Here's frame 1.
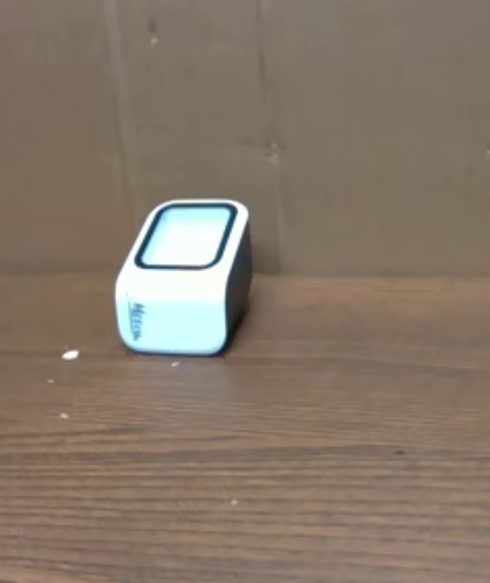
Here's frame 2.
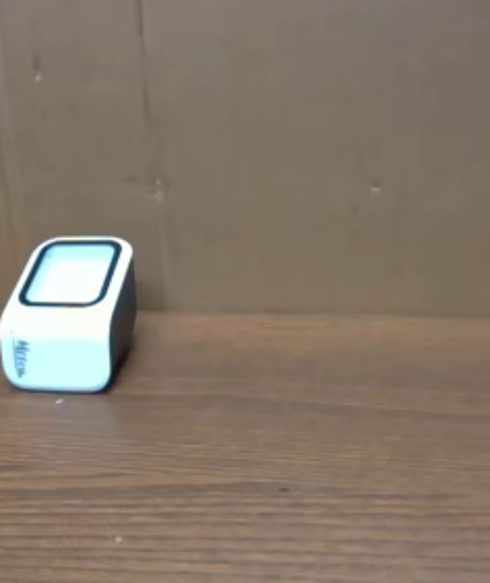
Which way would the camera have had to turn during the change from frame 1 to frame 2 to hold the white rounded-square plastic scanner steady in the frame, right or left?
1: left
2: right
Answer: 1
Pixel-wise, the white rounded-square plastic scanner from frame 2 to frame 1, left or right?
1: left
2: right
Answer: 2
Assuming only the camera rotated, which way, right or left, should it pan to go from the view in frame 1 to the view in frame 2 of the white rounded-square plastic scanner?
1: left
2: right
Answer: 2
